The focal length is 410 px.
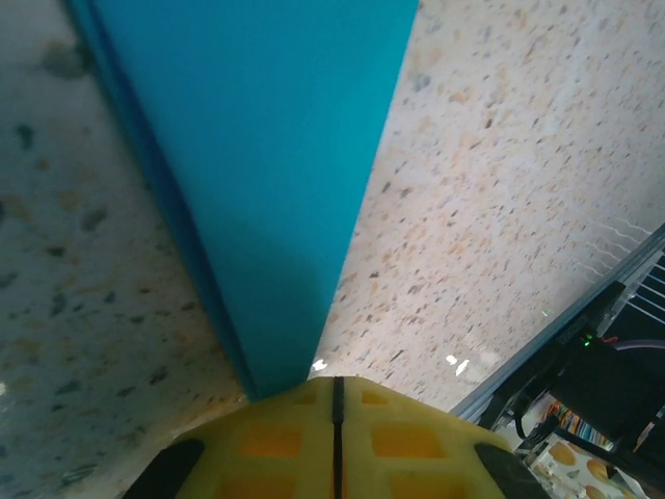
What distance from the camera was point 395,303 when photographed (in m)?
0.10

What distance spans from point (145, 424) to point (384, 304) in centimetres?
5.7

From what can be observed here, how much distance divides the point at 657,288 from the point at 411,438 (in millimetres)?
652

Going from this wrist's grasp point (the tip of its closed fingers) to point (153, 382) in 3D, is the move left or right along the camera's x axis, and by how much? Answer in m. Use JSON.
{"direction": "left", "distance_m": 0.030}

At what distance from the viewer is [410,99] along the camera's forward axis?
0.219 ft

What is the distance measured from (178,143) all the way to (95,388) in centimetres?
3.8

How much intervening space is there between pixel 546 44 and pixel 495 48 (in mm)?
19

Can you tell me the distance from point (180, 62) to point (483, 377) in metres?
0.23

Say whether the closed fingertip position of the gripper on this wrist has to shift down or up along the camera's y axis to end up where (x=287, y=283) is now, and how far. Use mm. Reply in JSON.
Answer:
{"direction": "up", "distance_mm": 29}

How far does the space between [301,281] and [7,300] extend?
0.04 m

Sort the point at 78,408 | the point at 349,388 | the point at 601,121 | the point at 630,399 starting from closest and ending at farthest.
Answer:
the point at 78,408
the point at 349,388
the point at 601,121
the point at 630,399

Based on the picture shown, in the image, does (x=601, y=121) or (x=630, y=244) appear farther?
(x=630, y=244)

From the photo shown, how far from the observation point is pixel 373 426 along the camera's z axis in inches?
2.66

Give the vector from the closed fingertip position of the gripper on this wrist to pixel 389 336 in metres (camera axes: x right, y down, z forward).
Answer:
(0.015, -0.010, 0.020)

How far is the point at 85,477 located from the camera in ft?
0.22

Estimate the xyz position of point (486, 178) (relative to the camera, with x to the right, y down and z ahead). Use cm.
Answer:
(3.8, -1.7, 9.9)

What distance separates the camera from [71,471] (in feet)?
0.21

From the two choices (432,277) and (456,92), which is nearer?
(456,92)

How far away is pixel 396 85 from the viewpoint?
6.3cm

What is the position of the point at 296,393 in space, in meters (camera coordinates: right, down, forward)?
(-0.007, 0.028, 0.079)

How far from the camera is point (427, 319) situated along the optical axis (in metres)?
0.12

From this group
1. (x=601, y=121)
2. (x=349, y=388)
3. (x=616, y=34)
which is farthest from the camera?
(x=601, y=121)

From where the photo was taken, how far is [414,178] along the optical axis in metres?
0.08

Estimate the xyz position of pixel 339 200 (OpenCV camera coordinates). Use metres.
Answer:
(0.001, -0.008, 0.066)

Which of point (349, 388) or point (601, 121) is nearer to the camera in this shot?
point (349, 388)

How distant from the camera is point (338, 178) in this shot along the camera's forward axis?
0.06 m

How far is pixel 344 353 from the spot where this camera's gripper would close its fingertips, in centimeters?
1.2
